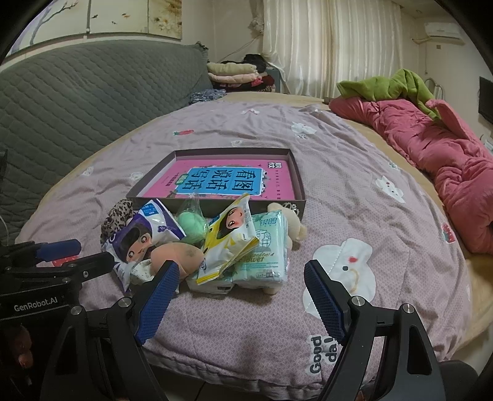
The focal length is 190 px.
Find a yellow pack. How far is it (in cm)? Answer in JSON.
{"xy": [231, 237], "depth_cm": 18.7}
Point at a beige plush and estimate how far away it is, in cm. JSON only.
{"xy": [293, 225], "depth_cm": 22.9}
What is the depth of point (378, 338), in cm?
13.6
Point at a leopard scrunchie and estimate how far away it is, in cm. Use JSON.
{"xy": [118, 212], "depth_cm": 22.8}
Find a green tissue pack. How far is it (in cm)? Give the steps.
Location: (268, 250)
Endpoints: (256, 288), (276, 210)
Apparent size = sqrt((276 - 256)^2 + (288 - 210)^2) = 81 px
Physical size: about 8.4 cm
Distance = focal length * physical size / apparent size = 190 * 8.4 / 81 = 19.7 cm
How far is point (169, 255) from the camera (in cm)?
17.4
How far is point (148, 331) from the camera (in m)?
0.07
